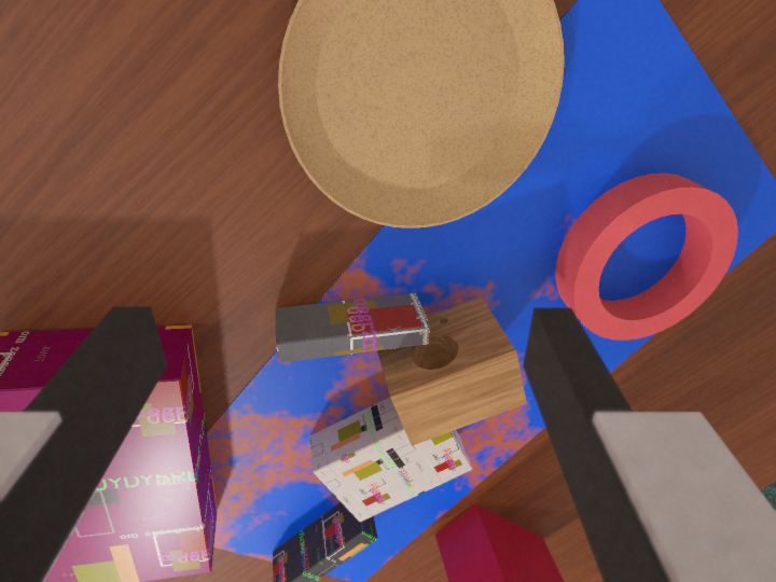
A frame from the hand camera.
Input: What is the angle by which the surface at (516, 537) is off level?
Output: About 90°
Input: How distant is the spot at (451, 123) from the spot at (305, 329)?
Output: About 0.14 m
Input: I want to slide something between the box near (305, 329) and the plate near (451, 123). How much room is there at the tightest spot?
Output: About 0.05 m
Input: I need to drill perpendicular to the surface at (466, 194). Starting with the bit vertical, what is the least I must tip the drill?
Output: About 35°
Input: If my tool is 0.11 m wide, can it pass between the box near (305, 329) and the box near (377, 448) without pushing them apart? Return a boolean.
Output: False
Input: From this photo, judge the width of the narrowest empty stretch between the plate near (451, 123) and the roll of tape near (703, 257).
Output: About 0.06 m
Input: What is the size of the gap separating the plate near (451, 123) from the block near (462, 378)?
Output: About 0.07 m
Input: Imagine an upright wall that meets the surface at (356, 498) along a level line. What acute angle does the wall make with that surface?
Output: About 90°
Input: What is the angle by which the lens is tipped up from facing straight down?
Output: About 34°
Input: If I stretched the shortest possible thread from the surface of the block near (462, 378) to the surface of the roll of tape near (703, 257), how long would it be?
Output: About 0.05 m
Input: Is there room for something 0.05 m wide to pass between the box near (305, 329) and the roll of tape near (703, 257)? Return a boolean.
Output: True
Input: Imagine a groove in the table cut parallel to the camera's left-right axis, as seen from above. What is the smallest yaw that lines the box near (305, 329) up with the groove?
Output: About 0°
